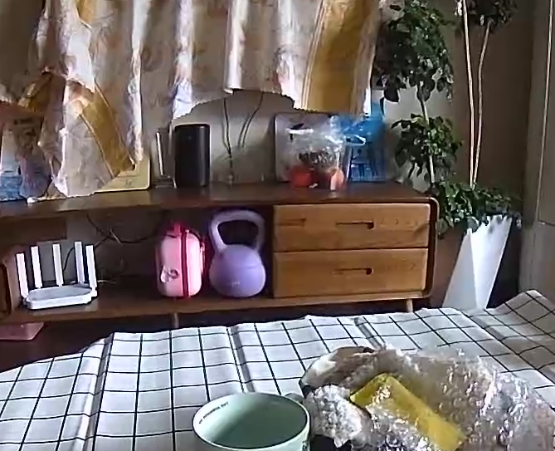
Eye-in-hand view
**Assess if the surface at (x=270, y=111) is at a larger distance from the camera than the surface at (x=109, y=421). True or false?**
True.

**I want to know how far the surface at (x=298, y=111) is from the camera. Answer in m.**
Approx. 2.17 meters.

**Estimate depth: the surface at (x=542, y=274). Answer in m.**
Approx. 2.05 meters.

**If I drew a straight line from the surface at (x=109, y=421) to the surface at (x=298, y=111), how long would it be? Answer in m.**
Approx. 1.70 meters.

**What depth would a depth sensor at the camera report for the surface at (x=187, y=264)? Answer in m.**
Approx. 1.92 meters.

**Tell me the distance from the viewpoint to the surface at (x=419, y=105). Answer in m.**
Approx. 2.13 meters.

**How far away from the viewer does the surface at (x=221, y=236) sit? Answer in m.**
Approx. 1.99 meters.

